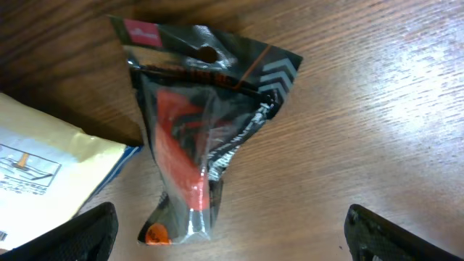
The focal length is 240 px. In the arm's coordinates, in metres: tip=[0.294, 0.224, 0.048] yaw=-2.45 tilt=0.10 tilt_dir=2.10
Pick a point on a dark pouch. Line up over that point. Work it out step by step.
Dark pouch: at (203, 124)
Going straight down, the gripper lands at: (231, 157)
Error right in the image ≈ -0.013 m
Error up in the image ≈ 0.021 m
Image right, in the arm's axes = (cos(yaw), sin(yaw)) = (cos(-2.45), sin(-2.45)) = (-0.770, -0.638)
Image up, in the arm's axes = (-sin(yaw), cos(yaw)) = (0.638, -0.770)
Move = error right · image right + error up · image up = -0.013 · (-0.770, -0.638) + 0.021 · (0.638, -0.770) = (0.023, -0.008) m
New position = tip + move = (0.294, 0.224) + (0.023, -0.008) = (0.317, 0.216) m
Distance to move = √(0.023² + (-0.008)²) = 0.024 m
Lined up already (within 0.02 m)? 0.024 ≥ 0.02, so no
